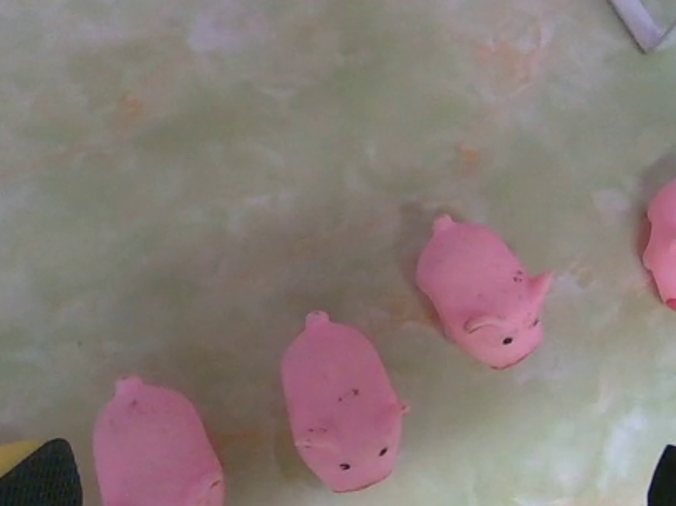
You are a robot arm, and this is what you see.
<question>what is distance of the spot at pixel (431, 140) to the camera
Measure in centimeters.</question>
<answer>23.9</answer>
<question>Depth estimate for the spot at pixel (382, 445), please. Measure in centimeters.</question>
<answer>17.9</answer>
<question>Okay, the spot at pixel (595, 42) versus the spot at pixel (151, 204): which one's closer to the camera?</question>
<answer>spot at pixel (151, 204)</answer>
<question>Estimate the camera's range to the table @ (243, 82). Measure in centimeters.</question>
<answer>24.1</answer>
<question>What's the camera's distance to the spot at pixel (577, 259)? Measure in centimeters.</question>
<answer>22.7</answer>
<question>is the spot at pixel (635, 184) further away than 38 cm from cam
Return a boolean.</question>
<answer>false</answer>
